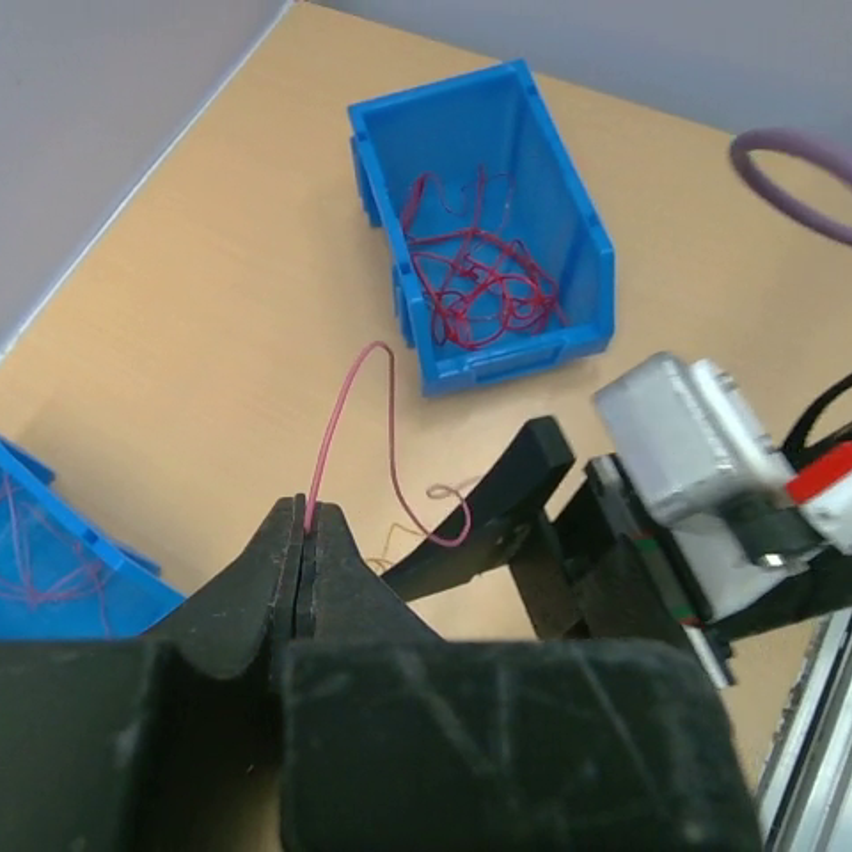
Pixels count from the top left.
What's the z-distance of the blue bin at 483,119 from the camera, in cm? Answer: 59.7 centimetres, roughly.
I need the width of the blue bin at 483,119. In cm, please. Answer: I'd estimate 15.0 centimetres.
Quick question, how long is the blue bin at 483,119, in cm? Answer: I'd put the blue bin at 483,119 at 25.0 centimetres.
